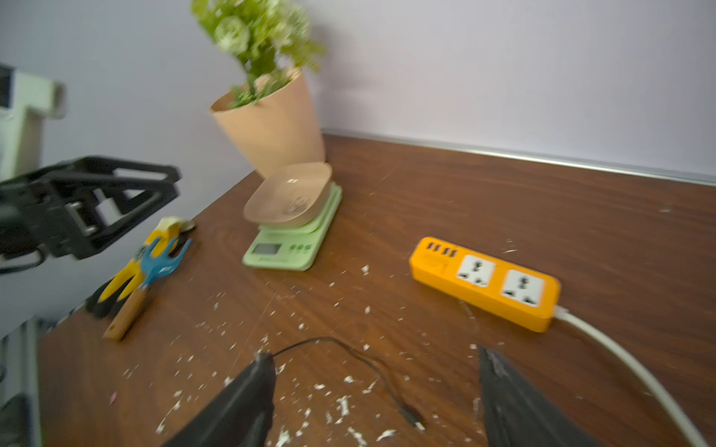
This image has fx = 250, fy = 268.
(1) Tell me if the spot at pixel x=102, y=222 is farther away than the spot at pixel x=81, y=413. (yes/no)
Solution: no
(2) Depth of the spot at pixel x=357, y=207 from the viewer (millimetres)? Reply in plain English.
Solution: About 479 millimeters from the camera.
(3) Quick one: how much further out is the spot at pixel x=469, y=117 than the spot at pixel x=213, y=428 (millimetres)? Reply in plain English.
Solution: The spot at pixel x=469, y=117 sits 412 millimeters further back.
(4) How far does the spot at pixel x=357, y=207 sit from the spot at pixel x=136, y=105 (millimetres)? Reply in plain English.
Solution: Close to 508 millimeters.
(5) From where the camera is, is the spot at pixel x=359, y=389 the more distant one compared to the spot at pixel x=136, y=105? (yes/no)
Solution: no
